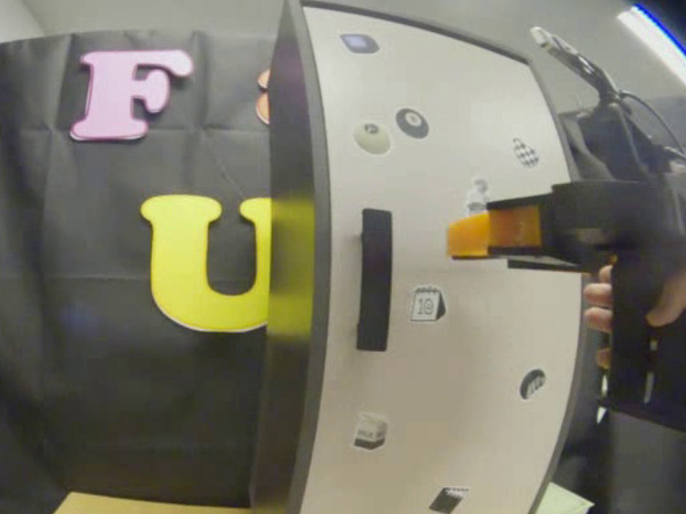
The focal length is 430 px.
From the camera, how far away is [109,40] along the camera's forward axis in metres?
1.00

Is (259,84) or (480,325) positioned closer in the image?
(480,325)

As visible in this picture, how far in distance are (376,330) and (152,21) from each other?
227.8 centimetres

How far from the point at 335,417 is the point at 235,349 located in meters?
0.51

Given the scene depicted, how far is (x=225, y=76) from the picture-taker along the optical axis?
1076mm

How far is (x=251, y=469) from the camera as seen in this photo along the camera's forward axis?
33.17 inches

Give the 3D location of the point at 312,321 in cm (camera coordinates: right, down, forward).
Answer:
(-3.2, 7.6, 44.3)

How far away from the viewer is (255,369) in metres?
0.88

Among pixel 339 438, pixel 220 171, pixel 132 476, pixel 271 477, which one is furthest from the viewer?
pixel 220 171

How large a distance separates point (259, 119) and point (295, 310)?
0.73m

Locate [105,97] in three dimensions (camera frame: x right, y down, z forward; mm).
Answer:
(-565, -517, 948)

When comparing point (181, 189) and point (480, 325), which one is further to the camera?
point (181, 189)

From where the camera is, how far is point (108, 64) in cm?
97.2

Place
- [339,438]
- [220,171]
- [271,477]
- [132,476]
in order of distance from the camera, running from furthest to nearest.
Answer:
[220,171] → [132,476] → [271,477] → [339,438]

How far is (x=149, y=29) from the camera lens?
1.05 meters

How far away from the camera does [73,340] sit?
2.509 ft

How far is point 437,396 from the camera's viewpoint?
1.488ft

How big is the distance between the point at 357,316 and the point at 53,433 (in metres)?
0.80

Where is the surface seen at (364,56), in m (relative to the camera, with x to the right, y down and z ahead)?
(0.058, -0.290, 0.504)

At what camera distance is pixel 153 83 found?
99.9cm

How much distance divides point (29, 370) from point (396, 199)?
845 millimetres

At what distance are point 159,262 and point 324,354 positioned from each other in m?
0.59
